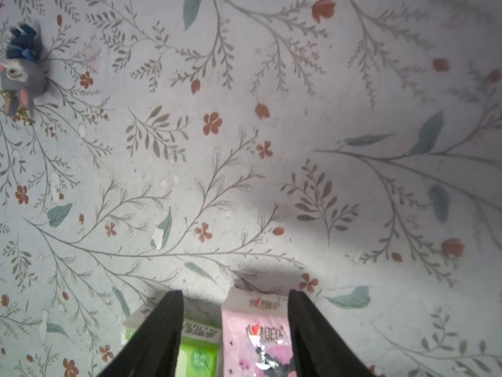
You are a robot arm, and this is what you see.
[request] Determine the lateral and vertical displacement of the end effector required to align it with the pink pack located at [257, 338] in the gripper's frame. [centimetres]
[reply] right 1.3cm / down 4.6cm
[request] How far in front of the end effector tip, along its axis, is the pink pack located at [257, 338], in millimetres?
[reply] 13mm
